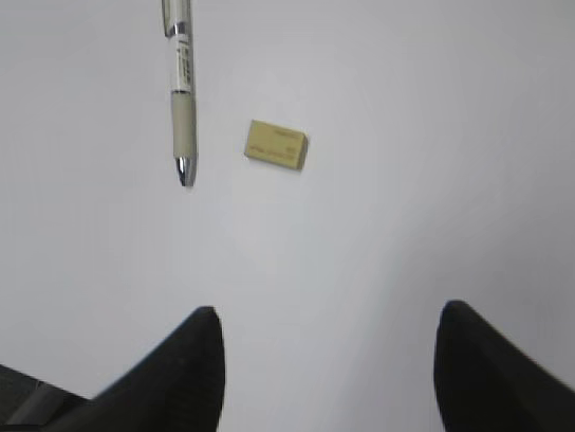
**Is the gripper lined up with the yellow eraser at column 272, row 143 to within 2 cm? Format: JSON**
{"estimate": false}

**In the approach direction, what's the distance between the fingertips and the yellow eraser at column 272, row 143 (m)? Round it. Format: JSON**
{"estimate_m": 0.19}

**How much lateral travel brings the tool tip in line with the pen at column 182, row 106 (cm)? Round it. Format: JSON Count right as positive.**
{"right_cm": -8}

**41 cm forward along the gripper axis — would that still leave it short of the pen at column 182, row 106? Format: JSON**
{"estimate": false}

